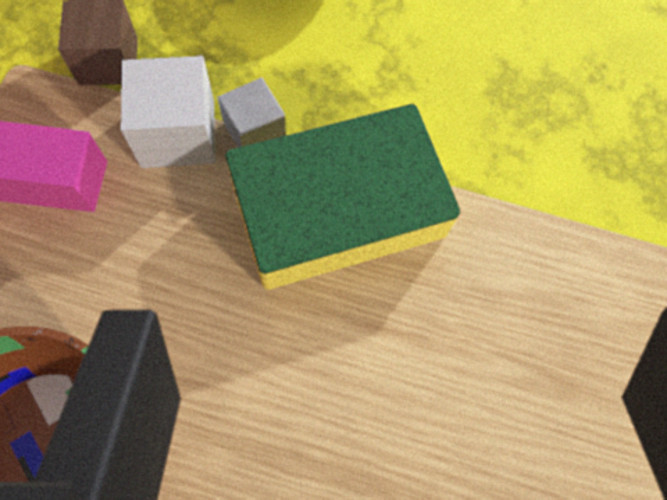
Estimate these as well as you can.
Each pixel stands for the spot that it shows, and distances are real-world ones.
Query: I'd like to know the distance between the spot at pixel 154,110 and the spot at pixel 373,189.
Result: 12.0 centimetres
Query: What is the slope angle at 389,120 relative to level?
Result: 0°
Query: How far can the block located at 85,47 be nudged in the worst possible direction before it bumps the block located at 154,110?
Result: 1.5 centimetres
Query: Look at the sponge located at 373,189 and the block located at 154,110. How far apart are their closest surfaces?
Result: 1.5 centimetres
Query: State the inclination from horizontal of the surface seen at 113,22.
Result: 0°
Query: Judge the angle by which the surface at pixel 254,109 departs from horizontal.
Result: 0°
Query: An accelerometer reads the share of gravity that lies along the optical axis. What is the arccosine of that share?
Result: 20°
